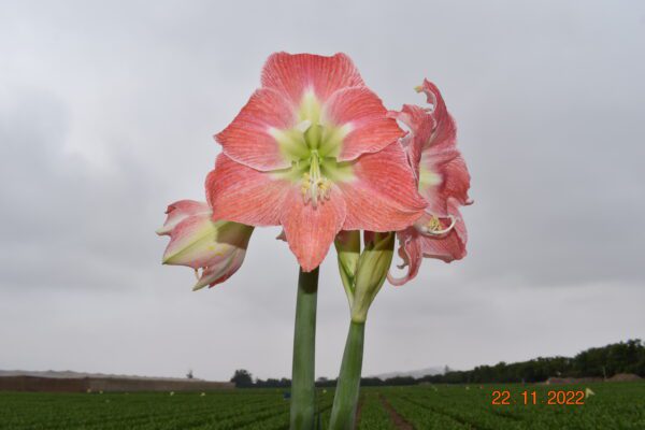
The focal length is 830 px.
### Is it more than 100 centimeters from the camera to the pink veined petal at pixel (309, 74)?
No.

### What depth would a depth sensor at the camera report for the flower trumpet shape at pixel (314, 158)? No need to be exact.
About 66 centimeters.

### Estimate, in the real 3D scene, the distance from point (278, 65) to point (276, 149). No need to be exact.
About 7 centimeters.

### what is distance of point (444, 134) to the camera
No need to be exact.
About 71 centimeters.

### I'd like the distance from the camera to point (264, 185). No need to be exact.
About 65 centimeters.

